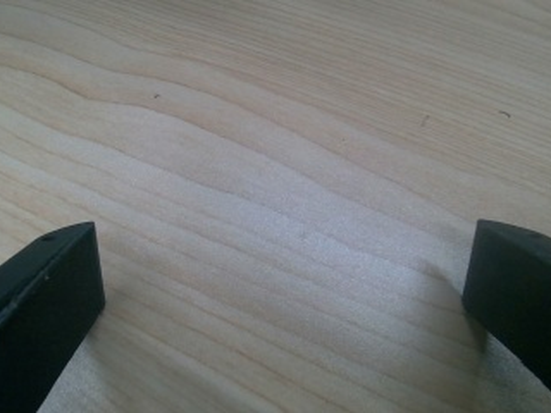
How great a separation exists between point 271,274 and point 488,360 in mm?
74

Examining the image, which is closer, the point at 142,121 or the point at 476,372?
the point at 476,372

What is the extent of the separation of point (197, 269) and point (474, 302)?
0.09m

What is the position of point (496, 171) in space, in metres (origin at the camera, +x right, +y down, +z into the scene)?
(0.088, -0.014, 0.157)

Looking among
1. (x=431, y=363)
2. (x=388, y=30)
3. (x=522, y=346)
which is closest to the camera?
(x=522, y=346)

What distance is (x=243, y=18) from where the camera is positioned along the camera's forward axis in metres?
0.20

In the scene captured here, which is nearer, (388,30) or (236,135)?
(236,135)

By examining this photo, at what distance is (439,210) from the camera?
0.481 ft

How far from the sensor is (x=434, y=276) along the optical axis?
134 mm

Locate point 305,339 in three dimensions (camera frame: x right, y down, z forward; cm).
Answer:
(0.9, 4.3, 12.1)

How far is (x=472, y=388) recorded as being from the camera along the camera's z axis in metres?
0.12

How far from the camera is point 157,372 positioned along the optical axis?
11.2 centimetres

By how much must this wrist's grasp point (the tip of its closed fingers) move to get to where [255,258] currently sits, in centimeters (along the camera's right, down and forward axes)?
(-0.7, 1.2, 1.9)

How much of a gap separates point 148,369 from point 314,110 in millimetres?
120

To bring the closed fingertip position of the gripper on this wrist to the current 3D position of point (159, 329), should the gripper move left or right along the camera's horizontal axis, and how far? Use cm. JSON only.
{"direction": "left", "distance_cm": 3.7}

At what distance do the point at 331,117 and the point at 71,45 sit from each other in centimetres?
13.5

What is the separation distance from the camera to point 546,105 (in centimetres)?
17.8

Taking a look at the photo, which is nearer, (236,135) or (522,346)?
(522,346)

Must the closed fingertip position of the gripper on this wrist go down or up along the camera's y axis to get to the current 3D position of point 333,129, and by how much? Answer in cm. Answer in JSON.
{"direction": "up", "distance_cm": 3.9}

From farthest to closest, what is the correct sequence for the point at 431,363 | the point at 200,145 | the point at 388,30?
the point at 388,30 > the point at 200,145 > the point at 431,363

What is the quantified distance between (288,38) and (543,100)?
0.397ft

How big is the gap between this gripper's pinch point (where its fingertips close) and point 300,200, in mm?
34

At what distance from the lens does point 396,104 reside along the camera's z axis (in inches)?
6.73

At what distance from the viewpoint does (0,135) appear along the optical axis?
0.15m

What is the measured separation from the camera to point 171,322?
119 mm

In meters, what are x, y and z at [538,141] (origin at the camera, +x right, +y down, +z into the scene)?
(0.111, -0.027, 0.167)

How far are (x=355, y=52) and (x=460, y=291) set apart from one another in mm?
120
